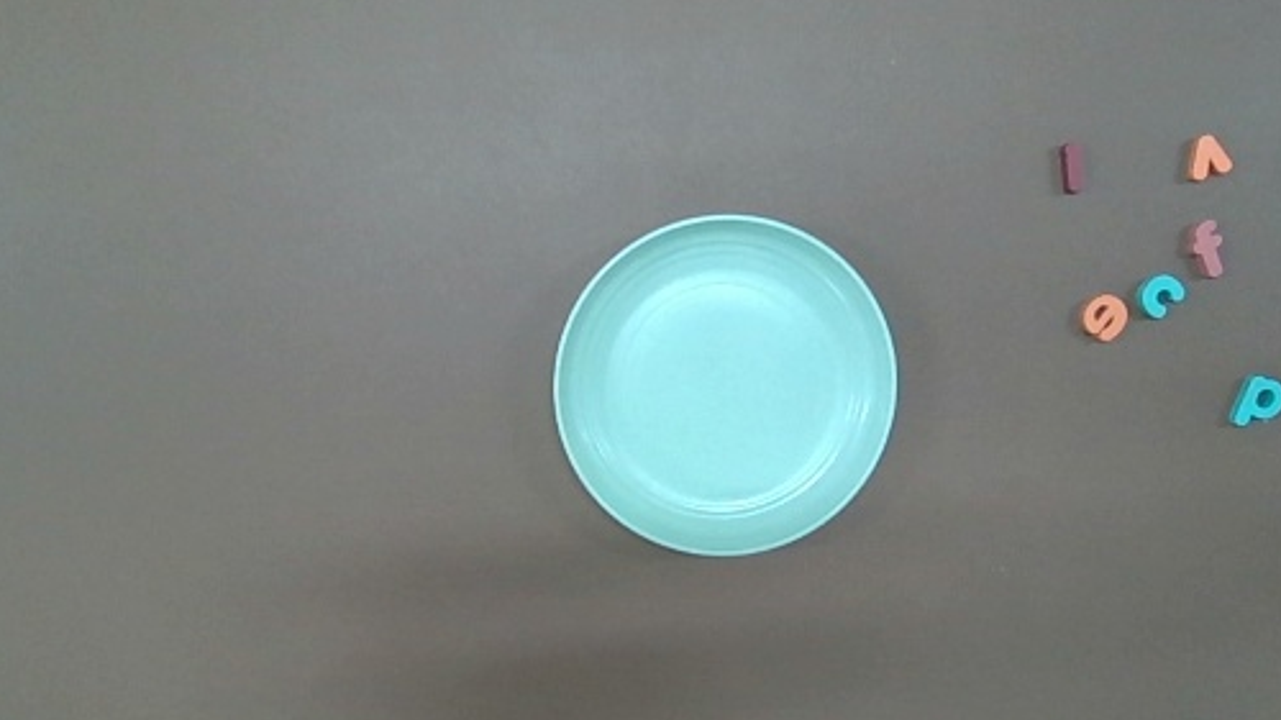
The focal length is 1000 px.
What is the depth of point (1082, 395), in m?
0.597
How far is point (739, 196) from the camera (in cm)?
57.9
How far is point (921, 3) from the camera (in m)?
0.563
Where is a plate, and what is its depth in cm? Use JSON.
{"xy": [728, 349], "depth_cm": 58.5}
